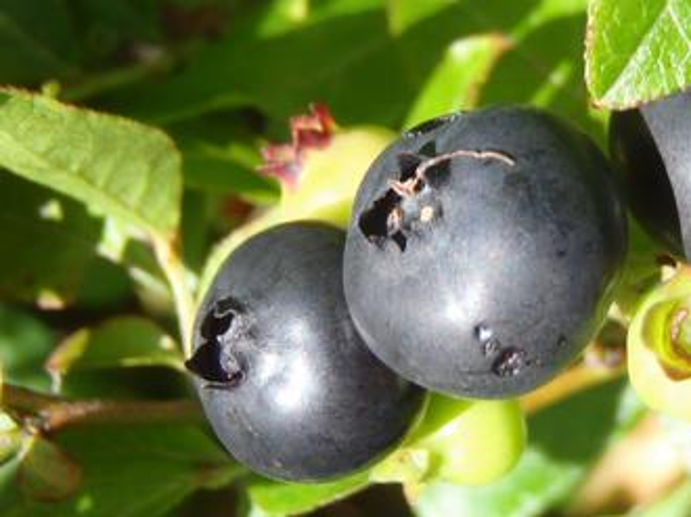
Could you tell me the width of the blueberry at (484, 252)?
1.3 cm
Estimate how far from the lens the blueberry at (484, 252) is.
(1) 8.9 cm (2) 4.5 cm (3) 34.6 cm (4) 17.6 cm
(1)
